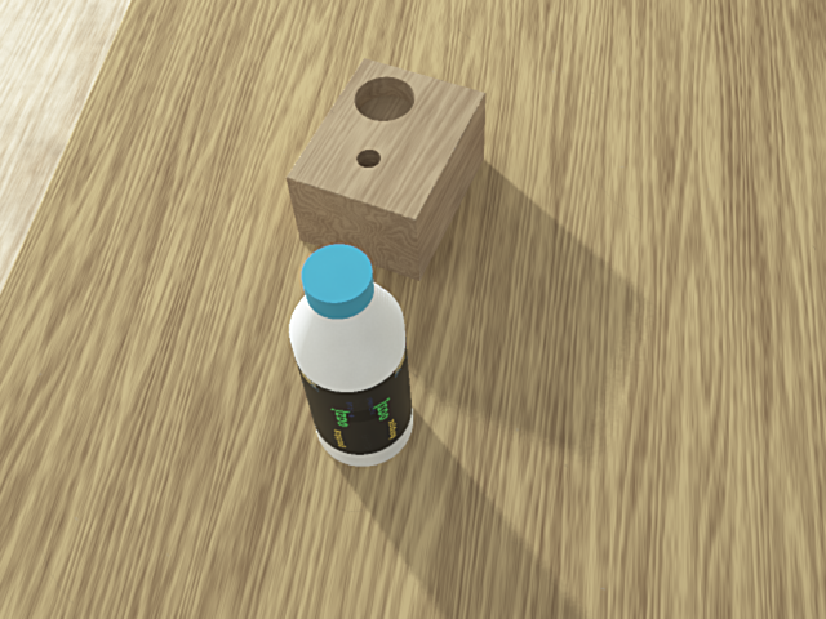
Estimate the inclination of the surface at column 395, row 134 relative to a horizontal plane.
0°
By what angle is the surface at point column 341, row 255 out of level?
0°
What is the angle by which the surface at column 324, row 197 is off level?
89°
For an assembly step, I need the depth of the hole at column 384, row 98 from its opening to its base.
1.6 cm
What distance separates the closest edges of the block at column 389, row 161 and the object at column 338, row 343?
7.0 cm
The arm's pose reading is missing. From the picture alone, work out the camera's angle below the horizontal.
58°
